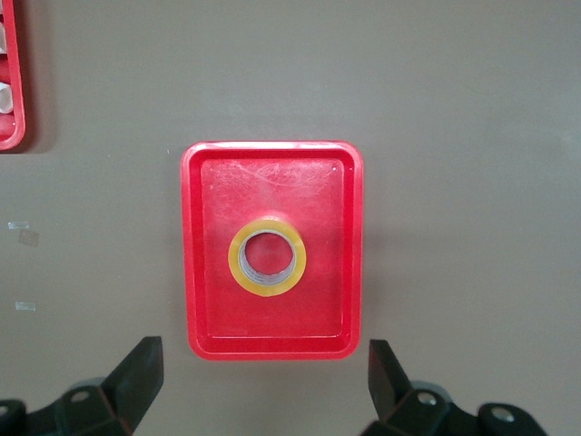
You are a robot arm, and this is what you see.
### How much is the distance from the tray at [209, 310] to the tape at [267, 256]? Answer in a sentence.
The vector from the tray at [209, 310] to the tape at [267, 256] has a length of 129 millimetres.

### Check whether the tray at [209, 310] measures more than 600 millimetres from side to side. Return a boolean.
false

